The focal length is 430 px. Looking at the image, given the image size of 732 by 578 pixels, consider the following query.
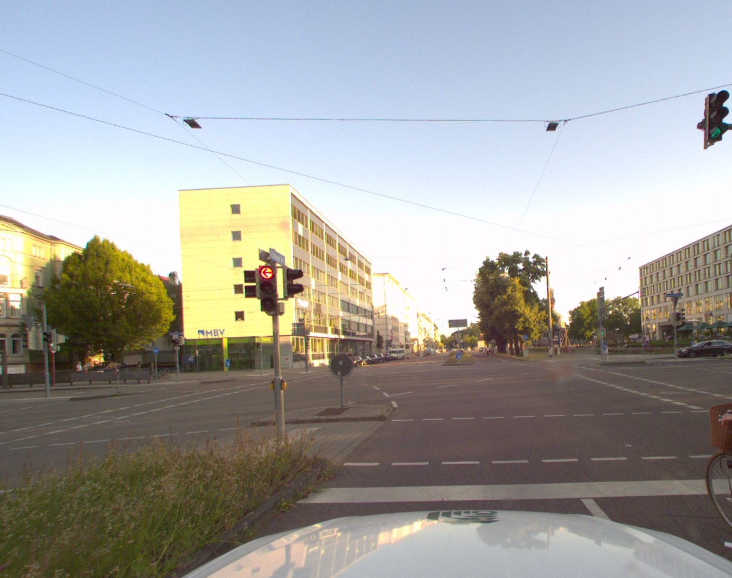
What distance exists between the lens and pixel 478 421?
8.78 m

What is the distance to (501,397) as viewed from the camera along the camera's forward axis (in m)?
12.6

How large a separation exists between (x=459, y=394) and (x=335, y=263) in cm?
6410

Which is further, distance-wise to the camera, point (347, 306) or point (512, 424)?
point (347, 306)

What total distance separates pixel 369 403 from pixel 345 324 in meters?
66.5

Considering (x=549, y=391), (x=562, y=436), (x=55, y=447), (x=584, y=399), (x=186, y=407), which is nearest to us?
(x=562, y=436)

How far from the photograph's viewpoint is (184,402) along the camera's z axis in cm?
1810

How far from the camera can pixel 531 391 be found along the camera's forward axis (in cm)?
1410

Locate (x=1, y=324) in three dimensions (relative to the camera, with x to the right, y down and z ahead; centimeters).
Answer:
(-3613, 415, 5295)

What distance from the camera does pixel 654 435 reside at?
20.7 ft

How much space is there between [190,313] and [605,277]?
50315mm

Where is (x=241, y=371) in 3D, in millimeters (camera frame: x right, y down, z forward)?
(-13111, 9225, 50731)

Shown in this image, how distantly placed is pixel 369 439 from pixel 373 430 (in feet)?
2.75

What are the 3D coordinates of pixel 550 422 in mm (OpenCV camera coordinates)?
(3782, 2680, 8045)

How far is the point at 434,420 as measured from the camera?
30.2ft

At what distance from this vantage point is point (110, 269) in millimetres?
54070

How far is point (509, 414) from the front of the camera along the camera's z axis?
372 inches

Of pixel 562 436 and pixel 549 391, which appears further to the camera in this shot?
pixel 549 391

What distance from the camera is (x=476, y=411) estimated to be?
10.3m

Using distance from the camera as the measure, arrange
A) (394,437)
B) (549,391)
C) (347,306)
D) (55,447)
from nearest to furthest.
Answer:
1. (394,437)
2. (55,447)
3. (549,391)
4. (347,306)

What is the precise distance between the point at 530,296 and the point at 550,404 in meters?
59.8

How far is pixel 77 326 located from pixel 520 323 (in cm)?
4901

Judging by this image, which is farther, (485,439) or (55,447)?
(55,447)
